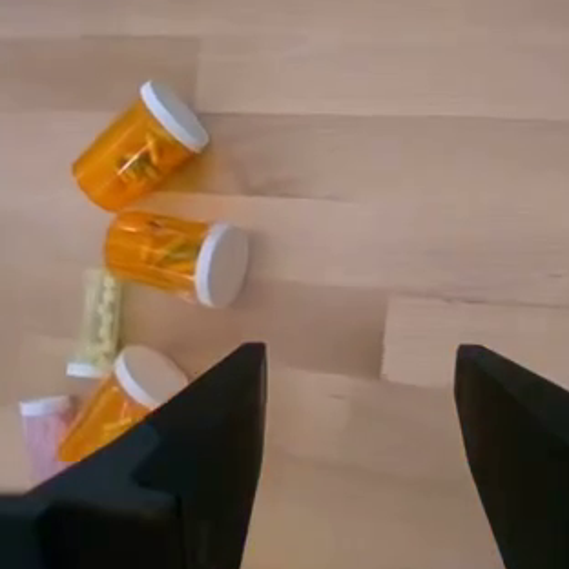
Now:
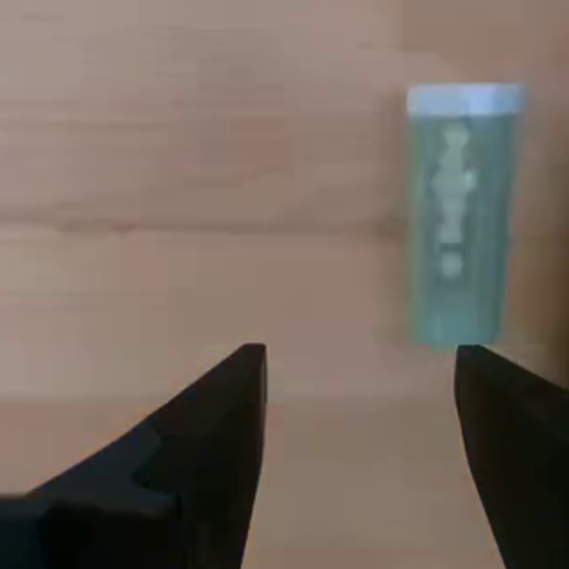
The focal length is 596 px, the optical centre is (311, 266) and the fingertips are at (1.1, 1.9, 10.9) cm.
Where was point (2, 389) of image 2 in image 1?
[409, 378]
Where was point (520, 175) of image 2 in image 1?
out of view
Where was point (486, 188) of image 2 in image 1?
out of view
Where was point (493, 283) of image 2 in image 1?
out of view
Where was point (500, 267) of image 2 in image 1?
out of view
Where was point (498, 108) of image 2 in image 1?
out of view
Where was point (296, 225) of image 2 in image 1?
[566, 305]
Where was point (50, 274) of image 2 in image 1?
[440, 322]
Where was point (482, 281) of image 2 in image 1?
out of view
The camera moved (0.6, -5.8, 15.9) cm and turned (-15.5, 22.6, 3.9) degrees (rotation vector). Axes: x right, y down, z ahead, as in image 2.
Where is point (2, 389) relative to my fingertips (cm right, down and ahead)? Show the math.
Match in image 1: (409, 378)
Lens distortion: small
Without the rotation = (409, 378) rotated by (15.5, -22.6, -3.9) degrees = (171, 215)
Parallax in y = 215 - 389 = -174 px
Pixels from centre = 215 - 266 = -51 px
Depth = (focal length × move down - pixels from centre × move ahead) / parallax = (596 × (-5.8) - (-51) × 15.9) / (-174) = (-3456.8 - (-810.9)) / (-174) = -2645.9 / (-174) = 15.2 cm
Right of the camera = (x - centre x) × depth / focal length = (2 - 311) × 15.2 / 596 = -7.9 cm
Down from the camera = (y - centre y) × depth / focal length = (389 - 266) × 15.2 / 596 = 3.1 cm
From the fingertips = (right, down, depth) - fingertips = (-7.9, 3.1, 15.2) - (1.1, 1.9, 10.9) = (-9.0, 1.2, 4.3) cm
Would closing now pinch that exact spot? no
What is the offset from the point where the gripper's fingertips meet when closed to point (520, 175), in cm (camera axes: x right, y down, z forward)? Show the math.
Match in image 1: out of view, so can't triangulate
Depth ≈ 16.0 cm
Right of the camera = (x - centre x) × depth / focal length = (520 - 311) × 16.0 / 596 = 5.6 cm
Down from the camera = (y - centre y) × depth / focal length = (175 - 266) × 16.0 / 596 = -2.4 cm
From the fingertips = (right, down, depth) - fingertips = (5.6, -2.4, 16.0) - (1.1, 1.9, 10.9) = (4.5, -4.3, 5.1) cm
Would closing now pinch that exact spot? no
